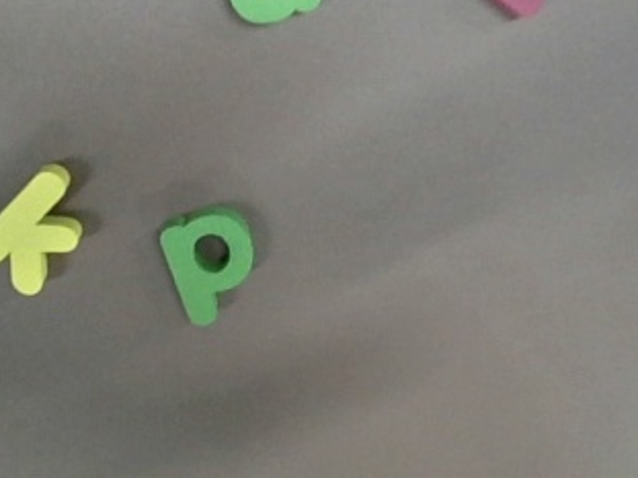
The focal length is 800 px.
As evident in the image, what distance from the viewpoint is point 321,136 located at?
0.739ft

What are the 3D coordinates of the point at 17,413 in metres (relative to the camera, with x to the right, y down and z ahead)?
(-0.093, 0.054, 0.246)

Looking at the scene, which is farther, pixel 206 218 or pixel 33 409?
pixel 33 409

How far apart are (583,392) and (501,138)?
98 millimetres

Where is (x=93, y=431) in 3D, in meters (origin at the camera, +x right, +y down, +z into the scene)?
(-0.071, 0.061, 0.251)

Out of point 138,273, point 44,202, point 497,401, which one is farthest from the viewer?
point 497,401

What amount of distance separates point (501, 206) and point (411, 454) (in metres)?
0.092

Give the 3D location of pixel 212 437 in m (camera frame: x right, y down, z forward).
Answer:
(-0.034, 0.064, 0.258)

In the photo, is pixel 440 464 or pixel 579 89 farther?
pixel 440 464

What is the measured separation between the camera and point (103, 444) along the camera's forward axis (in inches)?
10.00

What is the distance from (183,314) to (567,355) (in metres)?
0.127

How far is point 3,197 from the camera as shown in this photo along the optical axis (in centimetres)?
22.0

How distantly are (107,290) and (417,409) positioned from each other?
108 mm

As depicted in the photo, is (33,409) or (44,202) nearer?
(44,202)

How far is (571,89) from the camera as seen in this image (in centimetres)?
22.9

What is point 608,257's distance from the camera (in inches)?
9.92

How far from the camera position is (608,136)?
23.6 cm

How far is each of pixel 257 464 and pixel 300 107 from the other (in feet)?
0.395

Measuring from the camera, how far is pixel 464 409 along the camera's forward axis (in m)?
0.267

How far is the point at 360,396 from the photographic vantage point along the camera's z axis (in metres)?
0.259

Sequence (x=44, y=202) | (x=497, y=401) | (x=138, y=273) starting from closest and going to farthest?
(x=44, y=202)
(x=138, y=273)
(x=497, y=401)

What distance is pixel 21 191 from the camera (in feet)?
0.723

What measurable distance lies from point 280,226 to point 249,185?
1.6cm
